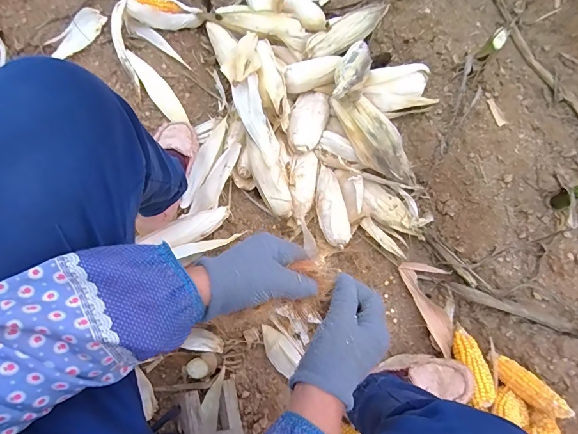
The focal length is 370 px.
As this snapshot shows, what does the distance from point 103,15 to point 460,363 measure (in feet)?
3.313

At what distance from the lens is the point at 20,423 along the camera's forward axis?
24.9 centimetres

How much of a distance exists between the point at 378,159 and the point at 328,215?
0.482 feet

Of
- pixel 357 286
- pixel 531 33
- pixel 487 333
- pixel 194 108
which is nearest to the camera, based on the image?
pixel 357 286

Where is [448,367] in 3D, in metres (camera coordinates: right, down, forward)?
(0.276, 0.259, 0.632)

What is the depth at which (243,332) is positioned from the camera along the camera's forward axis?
2.133 feet

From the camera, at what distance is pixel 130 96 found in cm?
77.5

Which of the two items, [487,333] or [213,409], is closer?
[213,409]

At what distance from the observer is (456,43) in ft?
2.748

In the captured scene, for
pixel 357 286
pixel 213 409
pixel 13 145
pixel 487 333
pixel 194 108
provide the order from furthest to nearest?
1. pixel 194 108
2. pixel 487 333
3. pixel 213 409
4. pixel 357 286
5. pixel 13 145

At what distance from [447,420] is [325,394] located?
119 millimetres

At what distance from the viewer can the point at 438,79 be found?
0.794 meters

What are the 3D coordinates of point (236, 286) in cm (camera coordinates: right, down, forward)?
(-4.4, 5.9, 30.9)

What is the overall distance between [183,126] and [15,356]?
559mm

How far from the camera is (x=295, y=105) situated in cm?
79.8

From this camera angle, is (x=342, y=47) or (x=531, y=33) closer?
(x=342, y=47)

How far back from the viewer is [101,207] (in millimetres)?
303

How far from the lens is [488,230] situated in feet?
2.337

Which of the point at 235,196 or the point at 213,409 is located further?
the point at 235,196

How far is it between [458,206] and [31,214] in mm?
707

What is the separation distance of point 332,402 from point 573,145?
904mm

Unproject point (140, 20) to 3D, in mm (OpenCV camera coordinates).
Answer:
(-325, -429, 800)

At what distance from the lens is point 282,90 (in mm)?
706
